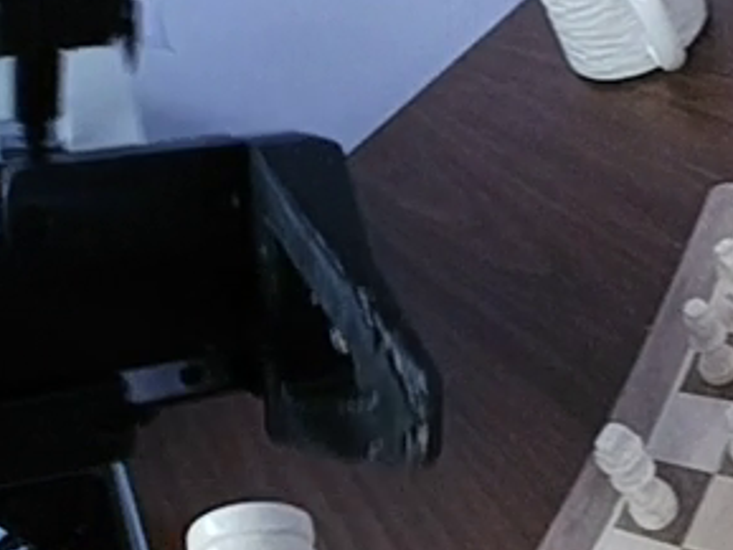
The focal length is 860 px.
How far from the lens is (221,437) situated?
20.15 inches

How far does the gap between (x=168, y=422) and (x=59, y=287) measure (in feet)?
1.288

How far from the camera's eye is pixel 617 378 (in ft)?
1.253

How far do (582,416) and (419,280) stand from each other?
0.520ft

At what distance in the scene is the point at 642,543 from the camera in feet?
0.969

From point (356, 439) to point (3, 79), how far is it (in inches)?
4.19

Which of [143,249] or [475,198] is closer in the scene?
[143,249]

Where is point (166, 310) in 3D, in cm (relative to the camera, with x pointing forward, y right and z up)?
(19.3, -4.6, -0.8)

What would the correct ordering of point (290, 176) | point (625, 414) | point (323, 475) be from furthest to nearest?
point (323, 475) → point (625, 414) → point (290, 176)

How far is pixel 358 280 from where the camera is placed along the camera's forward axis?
0.475 ft

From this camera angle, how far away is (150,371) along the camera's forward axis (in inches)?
7.68

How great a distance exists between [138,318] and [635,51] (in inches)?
15.92

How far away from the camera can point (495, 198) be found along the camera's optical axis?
521mm

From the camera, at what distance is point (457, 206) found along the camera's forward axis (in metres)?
0.540

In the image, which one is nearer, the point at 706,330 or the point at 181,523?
the point at 706,330

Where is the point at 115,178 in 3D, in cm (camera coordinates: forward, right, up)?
(17.1, -5.1, 2.0)

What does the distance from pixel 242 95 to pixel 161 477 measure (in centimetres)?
30.7

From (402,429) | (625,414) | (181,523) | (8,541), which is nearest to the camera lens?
(402,429)

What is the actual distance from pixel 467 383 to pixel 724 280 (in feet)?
0.501

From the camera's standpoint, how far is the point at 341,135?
70.5 cm

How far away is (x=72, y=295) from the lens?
18.1cm

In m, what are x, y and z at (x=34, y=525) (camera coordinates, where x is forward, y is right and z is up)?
(0.485, -0.199, -0.157)
